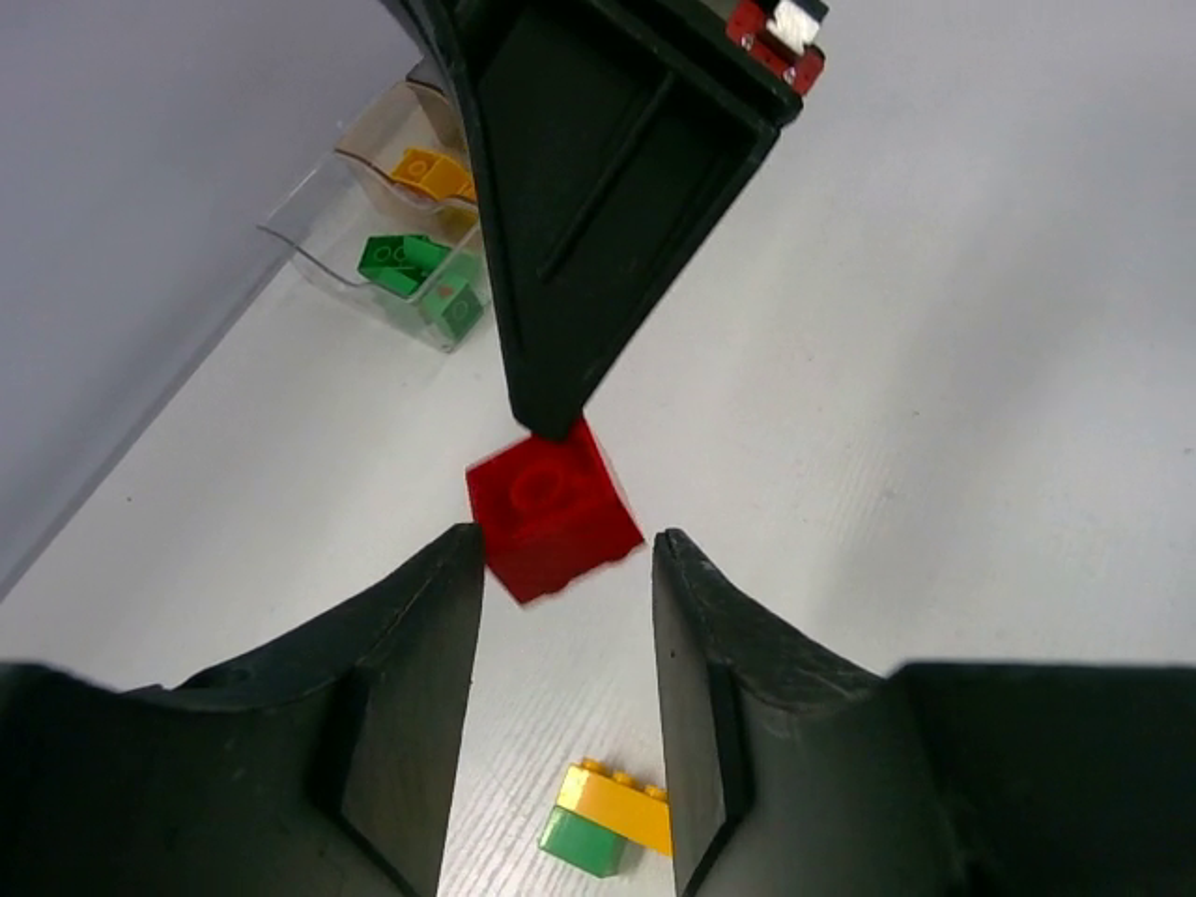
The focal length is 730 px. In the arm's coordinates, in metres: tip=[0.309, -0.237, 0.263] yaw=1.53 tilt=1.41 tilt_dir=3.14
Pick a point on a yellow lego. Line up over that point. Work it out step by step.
Yellow lego: at (608, 798)
Where the gripper would land: (563, 542)
Error right in the picture ≈ -0.034 m, after correcting for the viewing angle (in raw pixels, the point is right of the landing spot)
Error up in the picture ≈ -0.028 m
Picture right, in the arm's axes = (cos(yaw), sin(yaw)) = (cos(1.53), sin(1.53)) = (0.041, 0.999)
Picture up, in the arm's axes = (-sin(yaw), cos(yaw)) = (-0.999, 0.041)
Move = error right × picture right + error up × picture up = -0.034 × (0.041, 0.999) + (-0.028) × (-0.999, 0.041) = (0.027, -0.035) m
Goal = tip + move = (0.309, -0.237) + (0.027, -0.035) = (0.336, -0.272) m
Length of the move = √(0.027² + (-0.035)²) = 0.044 m
Lined up before moving (within 0.02 m)? 0.044 ≥ 0.02, so no
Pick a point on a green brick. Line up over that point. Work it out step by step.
Green brick: at (580, 841)
Where the gripper would land: (563, 542)
Error right in the picture ≈ -0.047 m, after correcting for the viewing angle (in raw pixels, the point is right of the landing spot)
Error up in the picture ≈ -0.045 m
Picture right, in the arm's axes = (cos(yaw), sin(yaw)) = (cos(1.53), sin(1.53)) = (0.041, 0.999)
Picture up, in the arm's axes = (-sin(yaw), cos(yaw)) = (-0.999, 0.041)
Move = error right × picture right + error up × picture up = -0.047 × (0.041, 0.999) + (-0.045) × (-0.999, 0.041) = (0.043, -0.049) m
Goal = tip + move = (0.309, -0.237) + (0.043, -0.049) = (0.352, -0.286) m
Length of the move = √(0.043² + (-0.049)²) = 0.065 m
Lined up before moving (within 0.02 m)? 0.065 ≥ 0.02, so no
